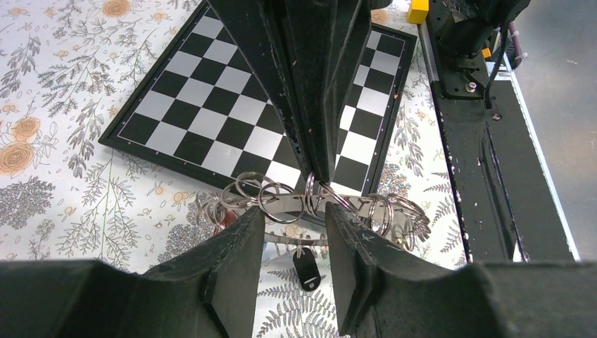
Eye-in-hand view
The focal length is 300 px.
The separation between the fingertips and the black-and-white chessboard at x=196, y=122 measures 255 millimetres.
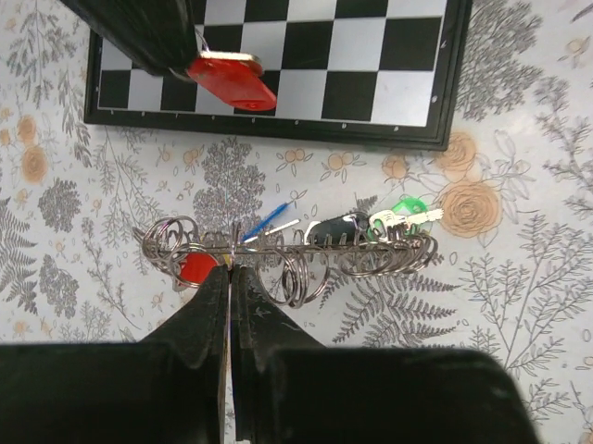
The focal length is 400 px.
The separation between the fingertips and the red tag at x=227, y=78 measures 70 millimetres.
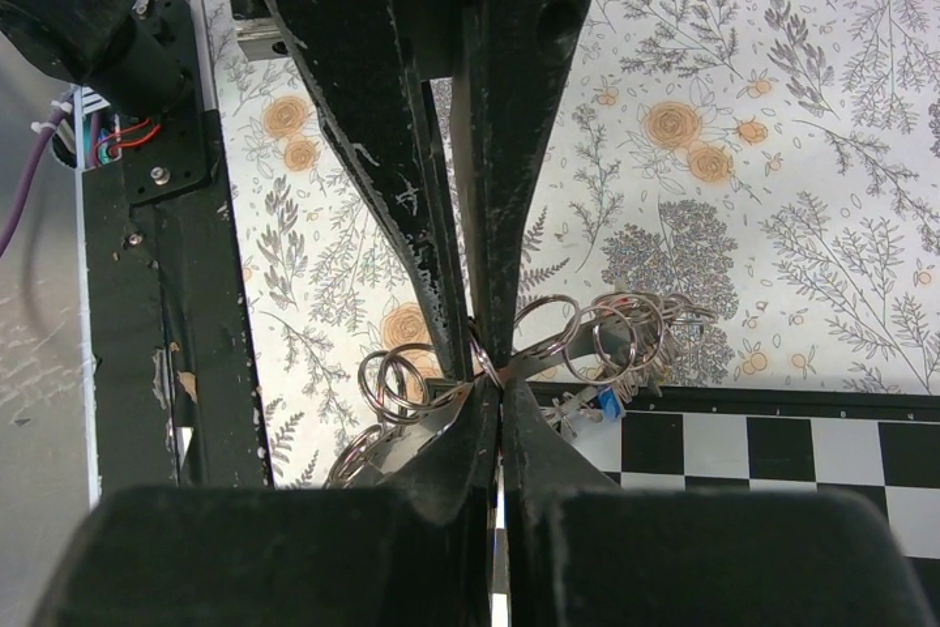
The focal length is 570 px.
The separation between the fingertips and the blue tag at x=611, y=410 measures 198 millimetres.
